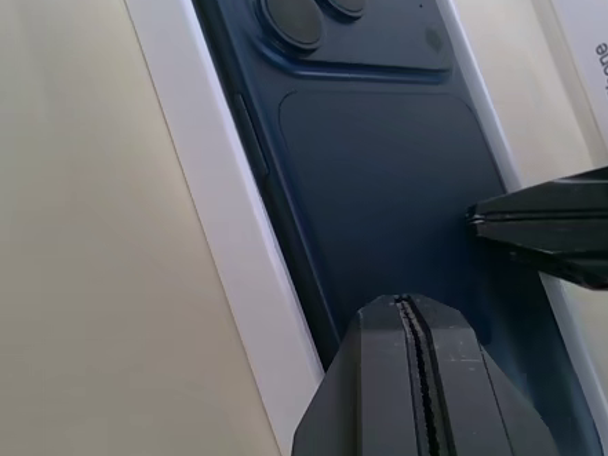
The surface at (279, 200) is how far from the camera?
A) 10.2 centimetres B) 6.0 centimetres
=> A
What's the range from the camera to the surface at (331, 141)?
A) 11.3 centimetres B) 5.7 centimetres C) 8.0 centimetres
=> A
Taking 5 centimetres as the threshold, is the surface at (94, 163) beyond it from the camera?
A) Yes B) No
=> A
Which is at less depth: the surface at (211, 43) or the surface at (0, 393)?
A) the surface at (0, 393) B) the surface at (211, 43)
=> A
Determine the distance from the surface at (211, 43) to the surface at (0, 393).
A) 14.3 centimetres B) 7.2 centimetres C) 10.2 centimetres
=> B
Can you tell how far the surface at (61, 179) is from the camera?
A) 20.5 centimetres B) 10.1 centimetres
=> B
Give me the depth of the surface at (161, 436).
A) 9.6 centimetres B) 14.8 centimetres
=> A
